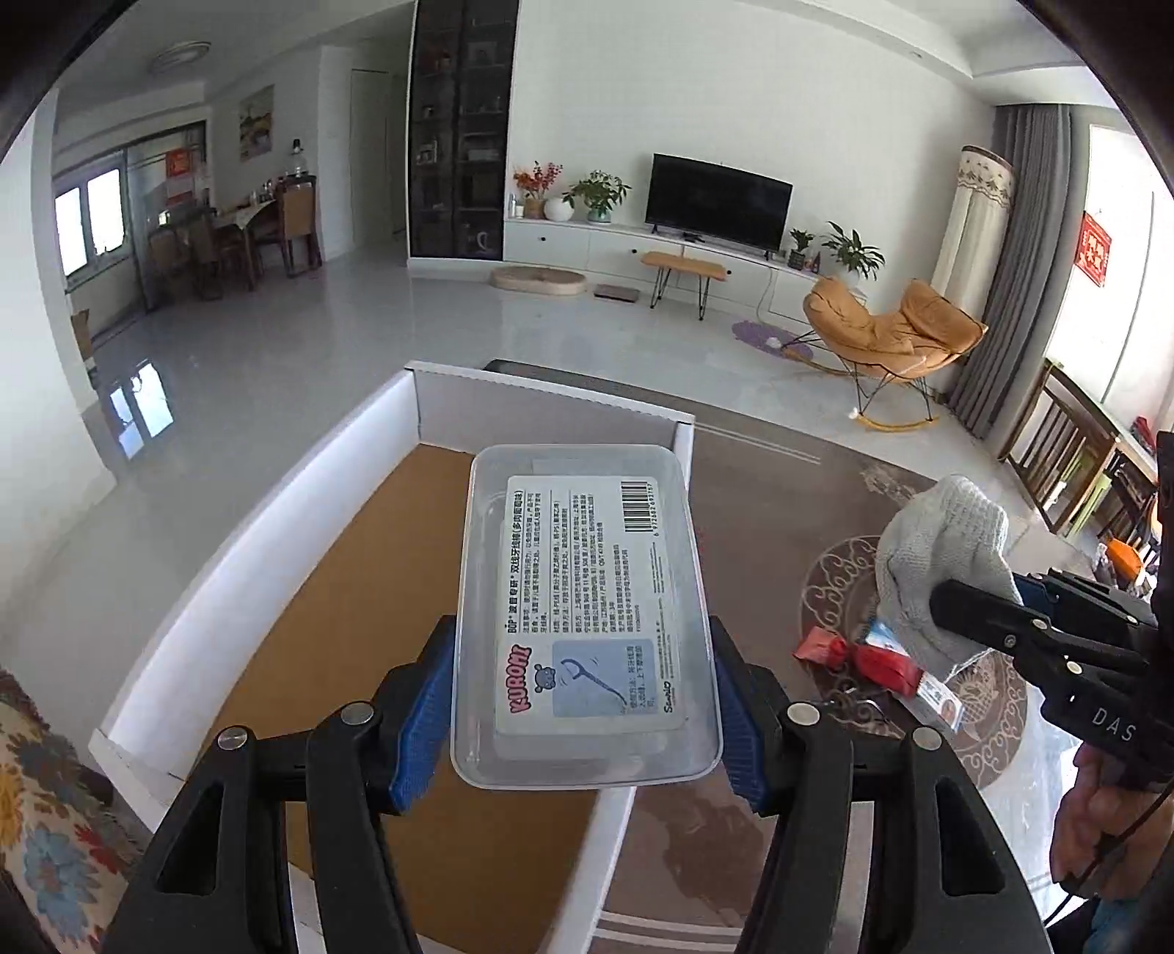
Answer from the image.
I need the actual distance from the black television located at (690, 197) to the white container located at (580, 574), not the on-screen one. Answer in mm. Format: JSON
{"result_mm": 2801}
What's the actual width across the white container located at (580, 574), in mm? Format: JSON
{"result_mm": 53}
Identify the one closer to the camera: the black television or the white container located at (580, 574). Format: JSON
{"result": "white container"}
